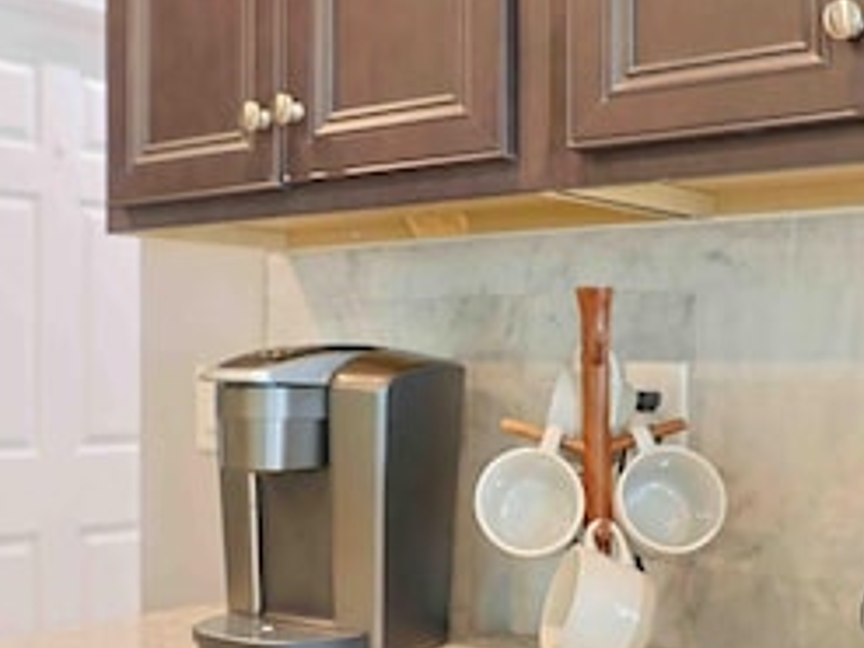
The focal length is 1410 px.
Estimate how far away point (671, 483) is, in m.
1.439
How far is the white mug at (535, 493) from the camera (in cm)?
147.9
